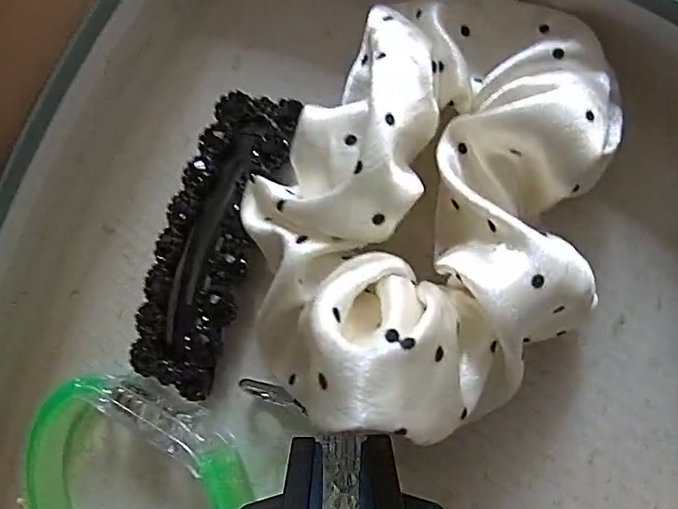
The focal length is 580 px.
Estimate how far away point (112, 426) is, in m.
0.160
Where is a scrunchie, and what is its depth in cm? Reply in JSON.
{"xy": [374, 345], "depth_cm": 8.3}
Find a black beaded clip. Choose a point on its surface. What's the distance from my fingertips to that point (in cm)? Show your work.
Where the fingertips would meet: pixel (340, 470), depth ~ 12.9 cm
Black beaded clip: pixel (201, 257), depth ~ 14.2 cm
Forward = object depth - fingertip depth = 14.2 - 12.9 = 1.3 cm
Right of the fingertips ~ -3.5 cm
Down from the fingertips ~ -5.0 cm
Straight-line distance = sqrt(forward**2 + right**2 + down**2) = sqrt(1.3**2 + (-3.5)**2 + (-5.0)**2) = 6.2 cm
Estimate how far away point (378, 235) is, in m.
0.102
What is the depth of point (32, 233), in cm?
15.1
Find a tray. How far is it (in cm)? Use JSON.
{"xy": [649, 468], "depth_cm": 11.4}
